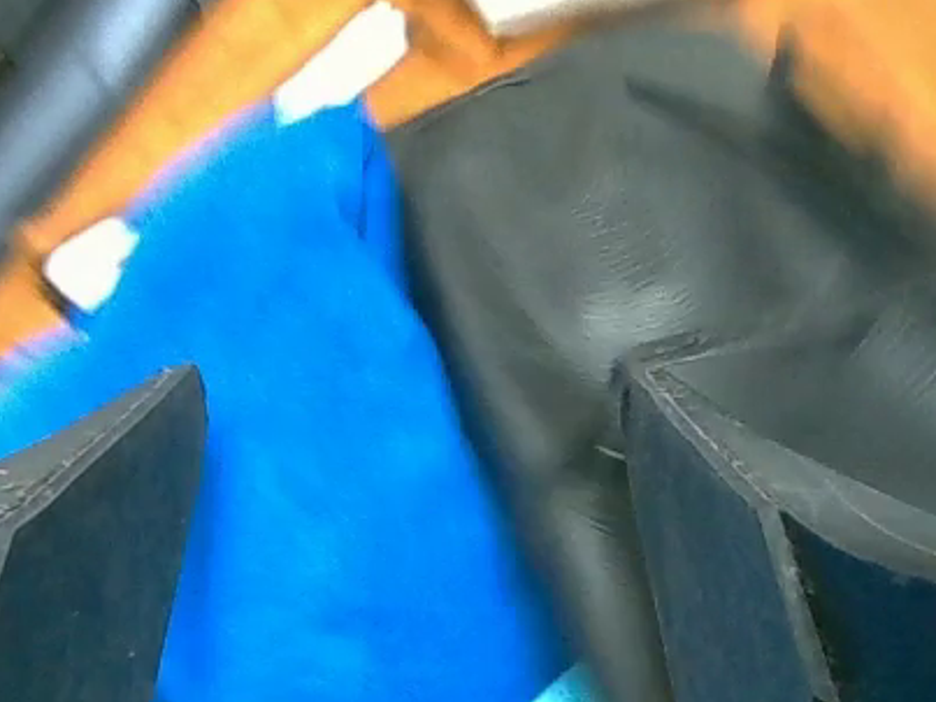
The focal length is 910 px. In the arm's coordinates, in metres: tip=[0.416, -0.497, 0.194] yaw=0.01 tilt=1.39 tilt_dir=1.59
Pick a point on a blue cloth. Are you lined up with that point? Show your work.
Blue cloth: at (279, 412)
Going straight down, the gripper lands at: (424, 451)
Gap right in the image: about -0.027 m
Gap up in the image: about 0.006 m
Image right, in the arm's axes = (cos(yaw), sin(yaw)) = (cos(0.01), sin(0.01)) = (1.000, 0.010)
Image up, in the arm's axes = (-sin(yaw), cos(yaw)) = (-0.010, 1.000)
Move = gap right * image right + gap up * image up = -0.027 * (1.000, 0.010) + 0.006 * (-0.010, 1.000) = (-0.027, 0.006) m
Target = tip + move = (0.416, -0.497) + (-0.027, 0.006) = (0.389, -0.491) m
Length of the move = sqrt((-0.027)^2 + 0.006^2) = 0.028 m
Lined up (within 0.02 m)? 0.028 >= 0.02, so no
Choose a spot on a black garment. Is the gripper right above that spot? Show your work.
Black garment: at (628, 226)
Going straight down, the gripper lands at: (424, 451)
Gap right in the image: about 0.047 m
Gap up in the image: about 0.057 m
Image right, in the arm's axes = (cos(yaw), sin(yaw)) = (cos(0.01), sin(0.01)) = (1.000, 0.010)
Image up, in the arm's axes = (-sin(yaw), cos(yaw)) = (-0.010, 1.000)
Move = gap right * image right + gap up * image up = 0.047 * (1.000, 0.010) + 0.057 * (-0.010, 1.000) = (0.046, 0.057) m
Target = tip + move = (0.416, -0.497) + (0.046, 0.057) = (0.462, -0.440) m
Length of the move = sqrt(0.046^2 + 0.057^2) = 0.073 m
Lined up (within 0.02 m)? 0.073 >= 0.02, so no
